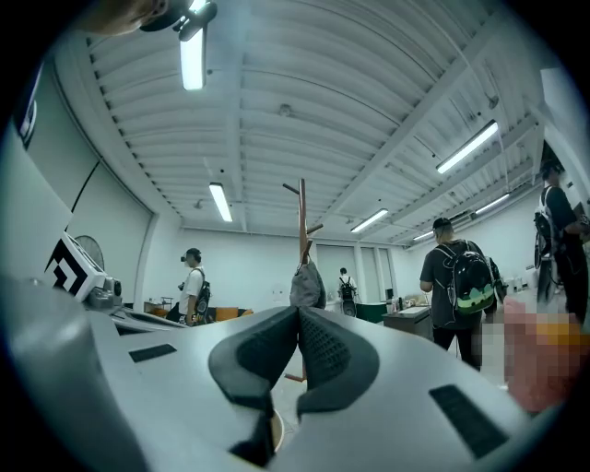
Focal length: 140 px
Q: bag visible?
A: yes
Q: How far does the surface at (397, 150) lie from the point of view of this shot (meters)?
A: Somewhere near 1.62 meters.
